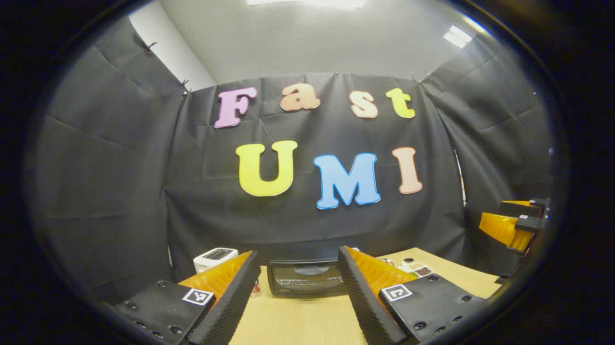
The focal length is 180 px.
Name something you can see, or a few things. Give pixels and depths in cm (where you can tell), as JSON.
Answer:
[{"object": "wooden table", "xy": [298, 327]}, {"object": "black electric oven", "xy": [307, 278], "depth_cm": 52.1}]

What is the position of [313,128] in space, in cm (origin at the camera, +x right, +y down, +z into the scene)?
(4.1, -30.5, 103.8)

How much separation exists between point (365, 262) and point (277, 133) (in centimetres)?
100.0

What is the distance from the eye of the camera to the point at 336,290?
518mm

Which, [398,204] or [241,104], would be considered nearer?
[398,204]

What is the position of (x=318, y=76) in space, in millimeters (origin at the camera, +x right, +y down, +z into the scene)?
(102, -842, 1157)

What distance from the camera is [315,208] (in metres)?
0.928

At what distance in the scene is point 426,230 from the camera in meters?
0.921

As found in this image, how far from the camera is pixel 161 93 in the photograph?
789 millimetres

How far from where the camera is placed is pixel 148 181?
669mm

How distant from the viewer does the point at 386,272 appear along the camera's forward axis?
0.295 ft

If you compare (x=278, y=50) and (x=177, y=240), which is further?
(x=278, y=50)

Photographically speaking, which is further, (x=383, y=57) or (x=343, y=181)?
(x=383, y=57)

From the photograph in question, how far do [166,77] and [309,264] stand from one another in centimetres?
164.5

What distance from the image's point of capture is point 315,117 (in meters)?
1.056

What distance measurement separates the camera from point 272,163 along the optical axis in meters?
0.972

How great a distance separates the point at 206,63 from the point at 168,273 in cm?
281.4

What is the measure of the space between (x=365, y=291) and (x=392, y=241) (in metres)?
1.047
